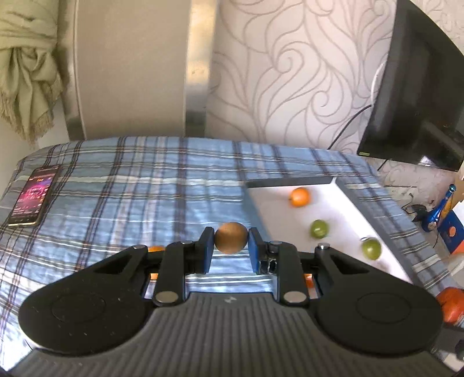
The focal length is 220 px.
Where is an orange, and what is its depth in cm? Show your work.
Position in the image: (300, 197)
Opposite edges: (290, 201), (309, 192)
Span in the image = sqrt((309 - 290)**2 + (201 - 192)**2) = 21 px
Actual span ~ 3.3 cm
Distance from the camera = focal length * actual span / span in the image = 220 * 3.3 / 21 = 34.6 cm
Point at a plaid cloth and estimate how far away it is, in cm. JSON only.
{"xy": [121, 192], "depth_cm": 31.3}
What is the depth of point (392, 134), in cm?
54.0
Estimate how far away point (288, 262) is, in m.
0.082
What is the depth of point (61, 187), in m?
0.302
